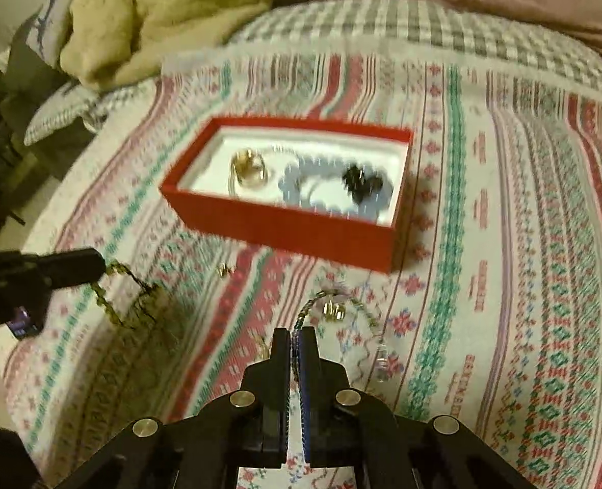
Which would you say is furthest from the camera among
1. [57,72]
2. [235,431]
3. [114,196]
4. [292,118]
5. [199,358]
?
[57,72]

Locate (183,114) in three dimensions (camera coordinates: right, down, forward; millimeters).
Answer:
(-168, -188, 402)

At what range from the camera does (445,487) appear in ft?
0.156

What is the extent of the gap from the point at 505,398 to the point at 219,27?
0.610m

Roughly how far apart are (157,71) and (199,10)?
177 millimetres

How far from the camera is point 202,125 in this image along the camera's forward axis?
1.146ft

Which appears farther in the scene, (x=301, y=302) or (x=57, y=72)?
(x=57, y=72)

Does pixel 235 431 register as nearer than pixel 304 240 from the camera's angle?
Yes

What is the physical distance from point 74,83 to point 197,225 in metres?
0.882

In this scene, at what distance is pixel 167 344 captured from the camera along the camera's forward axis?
21.4 centimetres

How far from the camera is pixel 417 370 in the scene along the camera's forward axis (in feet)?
0.566

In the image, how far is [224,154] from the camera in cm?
26.4

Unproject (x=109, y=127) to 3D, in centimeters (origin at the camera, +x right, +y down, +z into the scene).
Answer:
(-36.9, -23.0, 49.8)

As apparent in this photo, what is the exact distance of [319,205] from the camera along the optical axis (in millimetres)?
210

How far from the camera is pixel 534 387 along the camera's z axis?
142mm

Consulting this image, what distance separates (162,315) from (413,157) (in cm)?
25.5

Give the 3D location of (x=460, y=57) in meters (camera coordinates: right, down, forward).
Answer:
(0.196, -0.231, 0.300)

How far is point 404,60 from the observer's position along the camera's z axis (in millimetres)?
316

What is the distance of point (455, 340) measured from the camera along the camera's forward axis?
17.4 centimetres

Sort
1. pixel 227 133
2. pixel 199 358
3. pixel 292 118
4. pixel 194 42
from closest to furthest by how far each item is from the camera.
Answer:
pixel 199 358
pixel 292 118
pixel 227 133
pixel 194 42

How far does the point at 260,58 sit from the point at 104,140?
12.15 inches

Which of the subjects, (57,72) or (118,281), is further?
(57,72)

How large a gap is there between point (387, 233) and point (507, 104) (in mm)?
275
